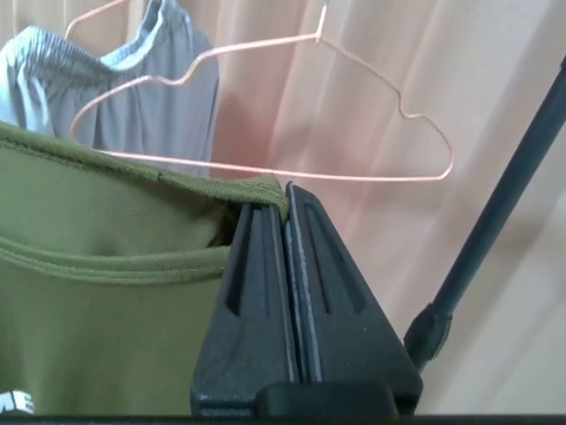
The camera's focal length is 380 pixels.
camera to the surface at (366,38) distance pls
[meters] Roughly is fine. Return JSON. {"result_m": 0.55}
Camera-to-surface at (446,293) range, in meters? Roughly is fine. Return JSON. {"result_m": 0.38}
Distance, the surface at (446,293) to the surface at (543,265), in meters? Roughly is fine. Return JSON. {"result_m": 0.32}
If I'm looking through this camera, how far away is the surface at (267,113), in meters? Roughly is fine. Return JSON. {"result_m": 0.63}
depth from camera for the surface at (460,243)
[meters] Roughly is fine. Return JSON. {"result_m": 0.61}
What is the distance between the camera and the surface at (543,265), in meters? Roughly is fine. Return JSON. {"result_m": 0.60}
Need depth of the surface at (557,239) from the camera. [meters] Roughly is fine. Return JSON. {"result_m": 0.58}
